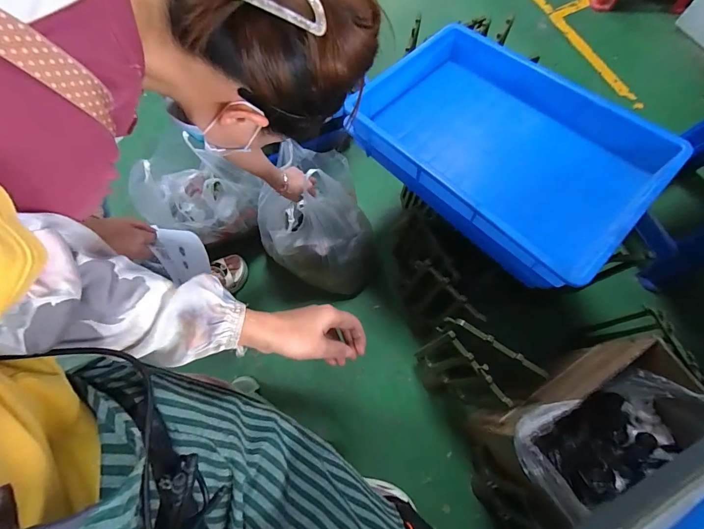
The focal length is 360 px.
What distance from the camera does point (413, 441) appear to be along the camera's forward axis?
3.341 ft

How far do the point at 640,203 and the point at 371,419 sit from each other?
82.8 cm

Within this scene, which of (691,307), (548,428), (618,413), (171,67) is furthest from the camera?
(691,307)

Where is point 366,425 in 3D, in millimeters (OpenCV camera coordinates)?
(43, 465, 1048)

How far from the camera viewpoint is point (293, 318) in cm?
41.6

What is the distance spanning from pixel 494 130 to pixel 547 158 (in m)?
0.134

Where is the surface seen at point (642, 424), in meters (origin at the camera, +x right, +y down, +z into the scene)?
(0.645, 0.353, 0.804)

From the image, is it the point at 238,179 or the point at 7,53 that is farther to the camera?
the point at 238,179

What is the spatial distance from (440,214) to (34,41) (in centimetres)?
69.0

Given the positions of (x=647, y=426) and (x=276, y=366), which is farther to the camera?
(x=276, y=366)

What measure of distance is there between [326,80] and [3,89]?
0.818ft

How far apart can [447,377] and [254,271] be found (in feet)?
2.120

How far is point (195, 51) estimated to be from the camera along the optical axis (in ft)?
1.072

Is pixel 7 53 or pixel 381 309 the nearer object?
pixel 7 53

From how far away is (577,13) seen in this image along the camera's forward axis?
1507 mm

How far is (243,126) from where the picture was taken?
0.393 meters

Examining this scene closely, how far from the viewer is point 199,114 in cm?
39.5

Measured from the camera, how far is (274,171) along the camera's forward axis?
31.40 inches

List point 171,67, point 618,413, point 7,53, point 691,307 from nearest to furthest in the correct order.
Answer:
point 7,53 → point 171,67 → point 618,413 → point 691,307

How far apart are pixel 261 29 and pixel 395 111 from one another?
0.558 meters

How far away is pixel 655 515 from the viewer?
301 mm

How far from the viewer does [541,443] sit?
2.448 ft

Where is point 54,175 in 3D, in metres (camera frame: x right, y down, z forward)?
(-0.229, -0.069, 0.279)
